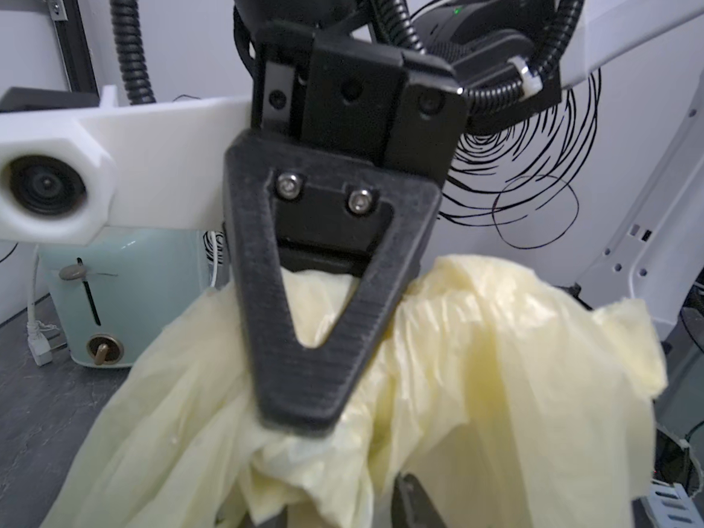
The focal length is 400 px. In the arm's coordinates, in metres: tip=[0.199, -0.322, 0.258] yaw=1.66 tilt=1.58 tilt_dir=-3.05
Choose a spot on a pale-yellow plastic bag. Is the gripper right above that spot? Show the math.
Pale-yellow plastic bag: at (504, 395)
Spot straight below the gripper: (338, 491)
Gap right in the picture ≈ 0.037 m
Gap up in the picture ≈ 0.005 m
Picture right, in the arm's axes = (cos(yaw), sin(yaw)) = (cos(1.66), sin(1.66)) = (-0.089, 0.996)
Picture up, in the arm's axes = (-sin(yaw), cos(yaw)) = (-0.996, -0.089)
Move = gap right · picture right + gap up · picture up = 0.037 · (-0.089, 0.996) + 0.005 · (-0.996, -0.089) = (-0.008, 0.036) m
Target = tip + move = (0.199, -0.322) + (-0.008, 0.036) = (0.191, -0.286) m
Length of the move = √((-0.008)² + 0.036²) = 0.037 m
Lined up (within 0.02 m)? 0.037 ≥ 0.02, so no
